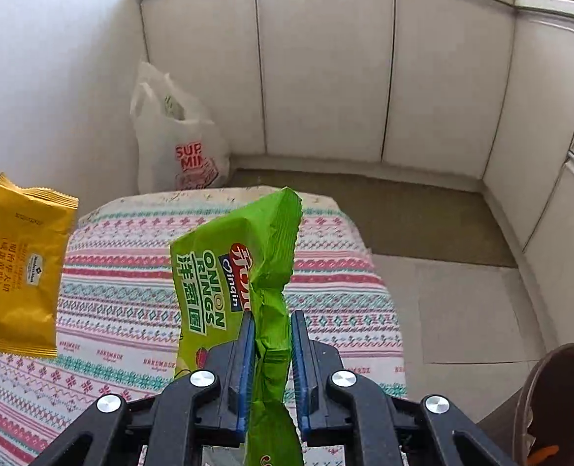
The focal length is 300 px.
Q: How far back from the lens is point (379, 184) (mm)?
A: 1057 mm.
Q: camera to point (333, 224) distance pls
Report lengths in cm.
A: 49 cm.
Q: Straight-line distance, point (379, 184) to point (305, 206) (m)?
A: 0.62 m.
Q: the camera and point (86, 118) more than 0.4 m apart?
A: Yes.
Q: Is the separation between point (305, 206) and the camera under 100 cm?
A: Yes.
